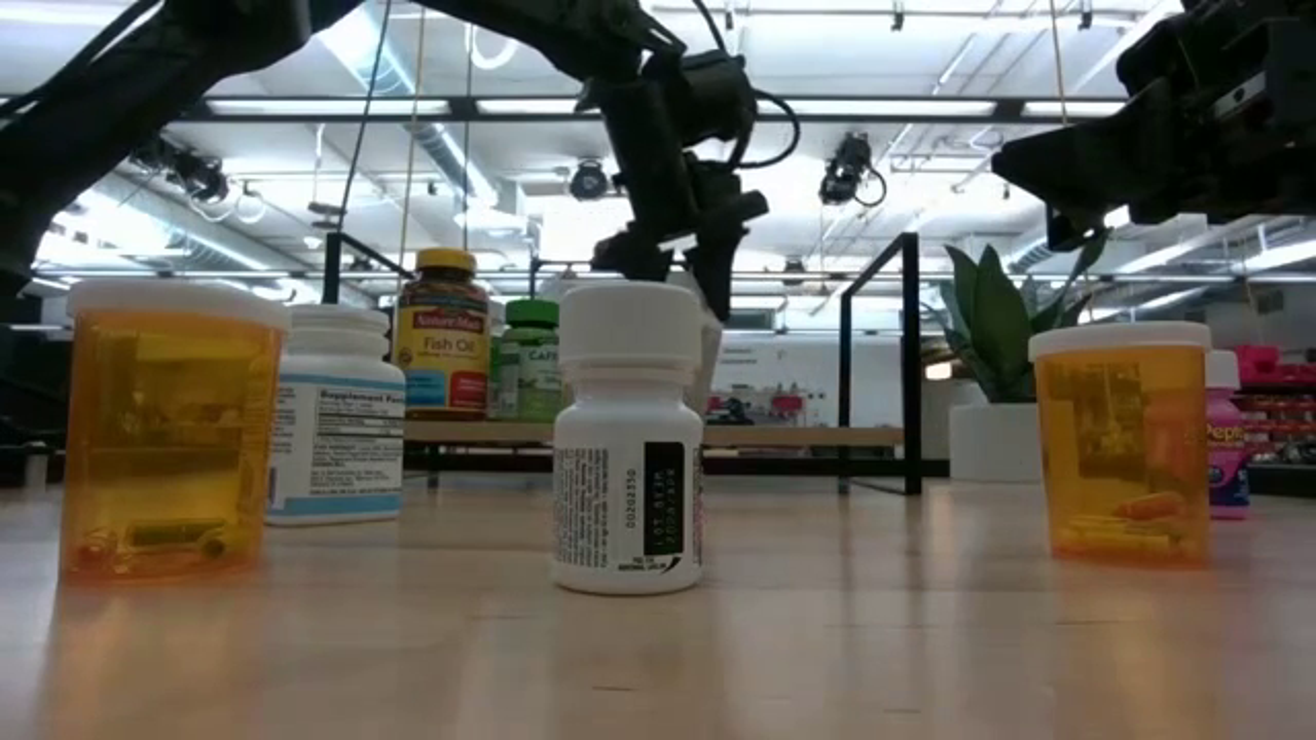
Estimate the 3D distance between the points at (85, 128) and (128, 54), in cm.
5.4
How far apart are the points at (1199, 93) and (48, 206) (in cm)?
67.2
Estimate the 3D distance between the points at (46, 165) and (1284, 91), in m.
0.642
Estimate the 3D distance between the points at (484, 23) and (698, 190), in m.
0.215
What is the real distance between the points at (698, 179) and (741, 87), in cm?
9.0
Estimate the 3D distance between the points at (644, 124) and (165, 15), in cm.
32.7
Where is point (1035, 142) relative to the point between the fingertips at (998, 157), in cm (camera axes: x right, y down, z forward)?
1.3, -0.4, -1.4
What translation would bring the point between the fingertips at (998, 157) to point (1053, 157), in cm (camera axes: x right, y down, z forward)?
2.2, 0.6, -1.8
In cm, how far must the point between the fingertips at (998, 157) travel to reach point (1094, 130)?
4.7
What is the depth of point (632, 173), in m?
0.561
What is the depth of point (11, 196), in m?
0.389
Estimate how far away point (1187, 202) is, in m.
0.368
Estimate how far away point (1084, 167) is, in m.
0.363
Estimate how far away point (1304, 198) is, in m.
0.366
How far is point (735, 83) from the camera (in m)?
0.580
